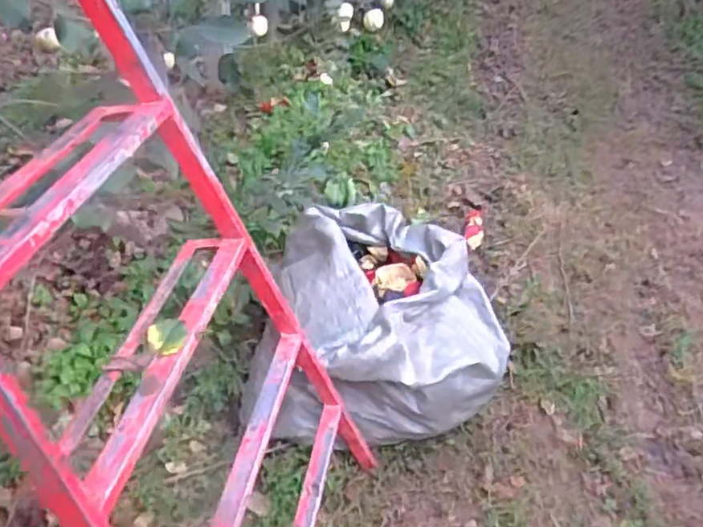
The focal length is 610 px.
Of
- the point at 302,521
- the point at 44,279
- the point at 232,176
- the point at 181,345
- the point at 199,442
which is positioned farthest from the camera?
the point at 232,176

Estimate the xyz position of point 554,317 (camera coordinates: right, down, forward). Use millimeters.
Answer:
(677, 180, 2022)

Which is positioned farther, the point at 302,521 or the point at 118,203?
the point at 118,203

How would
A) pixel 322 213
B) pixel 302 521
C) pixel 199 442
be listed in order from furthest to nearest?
pixel 322 213
pixel 199 442
pixel 302 521

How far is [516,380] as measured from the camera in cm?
180.1

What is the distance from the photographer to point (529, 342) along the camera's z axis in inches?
74.79

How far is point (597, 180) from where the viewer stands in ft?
8.67

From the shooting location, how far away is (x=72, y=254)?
205.7cm

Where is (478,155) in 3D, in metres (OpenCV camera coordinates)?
(0.599, -0.510, 2.866)

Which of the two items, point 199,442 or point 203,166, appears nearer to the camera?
point 203,166

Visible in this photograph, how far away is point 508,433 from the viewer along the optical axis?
5.435 ft

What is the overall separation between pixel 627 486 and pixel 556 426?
22.2 cm

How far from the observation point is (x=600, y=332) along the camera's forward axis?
6.430 ft

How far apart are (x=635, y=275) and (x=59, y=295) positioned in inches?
78.27

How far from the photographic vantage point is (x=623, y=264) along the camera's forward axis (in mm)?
2265

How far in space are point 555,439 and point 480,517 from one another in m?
0.32

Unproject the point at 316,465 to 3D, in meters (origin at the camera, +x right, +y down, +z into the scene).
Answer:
(-0.074, 0.434, 1.306)

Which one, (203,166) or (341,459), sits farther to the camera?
(341,459)

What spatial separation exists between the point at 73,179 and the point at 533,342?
1.50 m

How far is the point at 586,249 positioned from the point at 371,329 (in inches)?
48.42

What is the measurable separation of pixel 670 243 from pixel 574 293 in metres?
0.57

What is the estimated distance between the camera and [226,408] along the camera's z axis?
5.230 ft

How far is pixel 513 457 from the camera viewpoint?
63.24 inches
